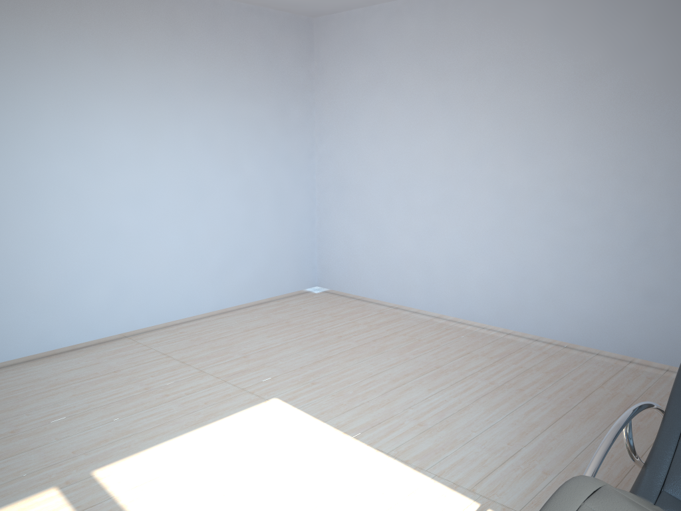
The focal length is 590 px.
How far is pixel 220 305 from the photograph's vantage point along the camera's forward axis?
578cm

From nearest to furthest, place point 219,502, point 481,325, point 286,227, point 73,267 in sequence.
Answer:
1. point 219,502
2. point 73,267
3. point 481,325
4. point 286,227

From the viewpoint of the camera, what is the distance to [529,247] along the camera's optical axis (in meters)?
4.89

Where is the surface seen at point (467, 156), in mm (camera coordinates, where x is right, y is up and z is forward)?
(1116, 866, 5169)

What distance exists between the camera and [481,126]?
198 inches

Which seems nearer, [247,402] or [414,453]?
[414,453]

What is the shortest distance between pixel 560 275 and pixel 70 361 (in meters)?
3.90

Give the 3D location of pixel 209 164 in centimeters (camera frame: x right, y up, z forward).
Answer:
(-122, 85, 548)

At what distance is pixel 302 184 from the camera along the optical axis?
6371mm

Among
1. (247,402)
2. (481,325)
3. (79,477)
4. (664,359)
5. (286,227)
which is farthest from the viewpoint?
(286,227)

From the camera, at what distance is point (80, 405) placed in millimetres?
3739

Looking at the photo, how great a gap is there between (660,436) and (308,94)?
4952 millimetres

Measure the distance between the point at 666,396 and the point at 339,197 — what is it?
3.60 m

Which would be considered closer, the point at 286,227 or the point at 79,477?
the point at 79,477

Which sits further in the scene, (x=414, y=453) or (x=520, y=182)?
(x=520, y=182)

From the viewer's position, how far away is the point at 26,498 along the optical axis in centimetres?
275

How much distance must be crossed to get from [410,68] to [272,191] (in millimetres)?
1836

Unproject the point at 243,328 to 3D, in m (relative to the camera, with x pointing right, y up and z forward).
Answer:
(-0.87, -0.66, 5.32)

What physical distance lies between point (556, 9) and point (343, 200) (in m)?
2.73

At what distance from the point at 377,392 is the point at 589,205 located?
7.17 feet

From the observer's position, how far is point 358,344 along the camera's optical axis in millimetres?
4860

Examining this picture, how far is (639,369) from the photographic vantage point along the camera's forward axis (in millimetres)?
4305

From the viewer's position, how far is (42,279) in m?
4.52
